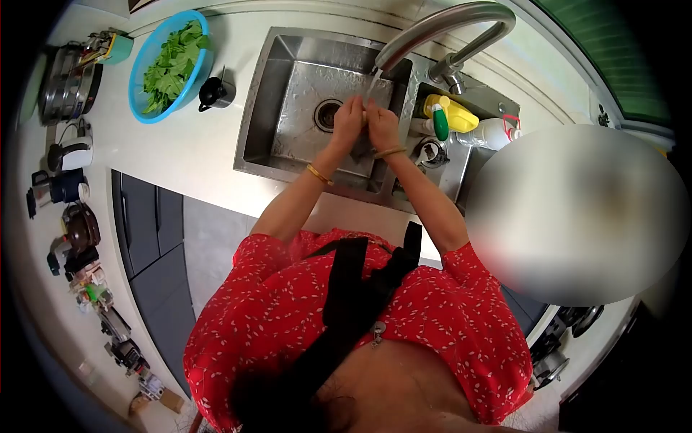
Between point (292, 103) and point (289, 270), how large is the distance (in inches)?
24.36

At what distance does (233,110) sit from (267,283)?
18.75 inches

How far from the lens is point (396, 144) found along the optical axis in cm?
37.6

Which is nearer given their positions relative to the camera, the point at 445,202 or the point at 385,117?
the point at 445,202

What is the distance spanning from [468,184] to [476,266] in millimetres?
600

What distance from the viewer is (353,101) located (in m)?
0.375

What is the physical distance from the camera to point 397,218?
55.3 cm

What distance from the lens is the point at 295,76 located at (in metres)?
0.654

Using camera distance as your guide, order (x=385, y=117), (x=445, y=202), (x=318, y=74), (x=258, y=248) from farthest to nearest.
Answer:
1. (x=318, y=74)
2. (x=385, y=117)
3. (x=445, y=202)
4. (x=258, y=248)

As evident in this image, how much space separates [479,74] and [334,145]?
485mm

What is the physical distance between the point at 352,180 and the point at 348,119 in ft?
1.196

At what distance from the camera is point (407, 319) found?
183 millimetres

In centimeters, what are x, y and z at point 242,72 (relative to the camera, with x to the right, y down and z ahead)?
(-27.1, -34.7, 46.9)

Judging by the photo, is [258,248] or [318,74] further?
[318,74]

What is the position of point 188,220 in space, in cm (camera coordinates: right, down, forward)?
(-119.8, 13.3, 139.5)

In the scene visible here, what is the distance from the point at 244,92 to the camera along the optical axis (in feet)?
1.586

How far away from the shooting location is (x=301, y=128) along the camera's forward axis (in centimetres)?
70.6

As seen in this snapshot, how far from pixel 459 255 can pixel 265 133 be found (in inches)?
26.68

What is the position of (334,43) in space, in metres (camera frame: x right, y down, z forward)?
(-0.033, -0.541, 0.610)

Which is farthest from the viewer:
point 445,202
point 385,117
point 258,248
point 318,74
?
point 318,74

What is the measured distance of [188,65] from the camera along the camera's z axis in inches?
15.09

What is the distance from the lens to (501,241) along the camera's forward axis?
0.635 metres
